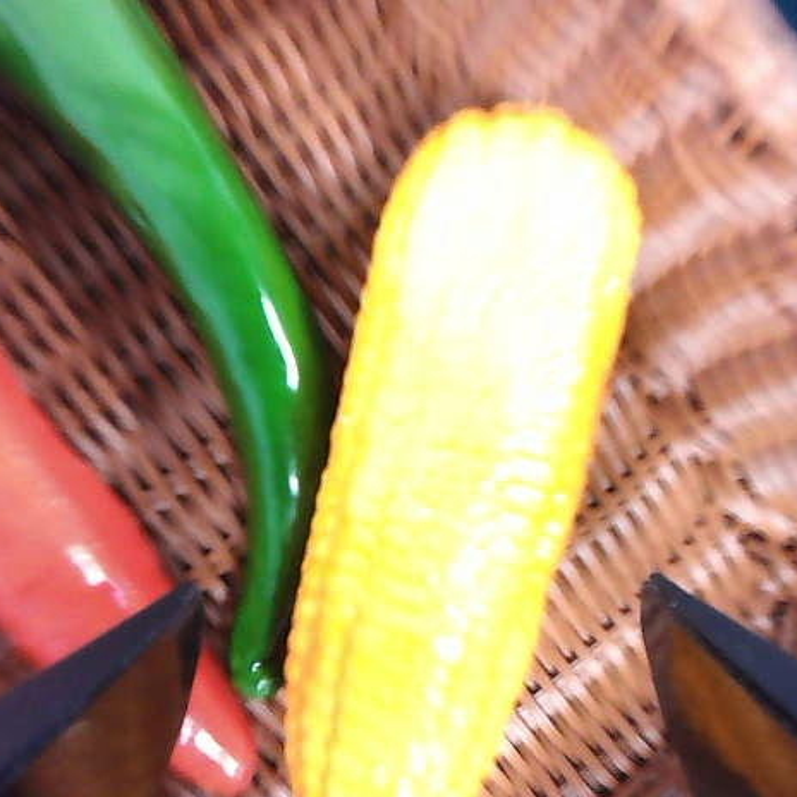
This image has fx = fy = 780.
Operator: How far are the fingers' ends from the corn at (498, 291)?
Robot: About 5.1 cm.
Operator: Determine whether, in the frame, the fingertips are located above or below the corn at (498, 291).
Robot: Below.
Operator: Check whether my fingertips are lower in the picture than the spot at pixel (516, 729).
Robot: No.
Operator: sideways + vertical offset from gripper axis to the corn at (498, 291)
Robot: Right: 1.1 cm / up: 4.5 cm.
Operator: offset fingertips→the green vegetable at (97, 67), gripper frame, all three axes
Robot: Left: 5.9 cm / up: 8.0 cm / forward: 4.5 cm.
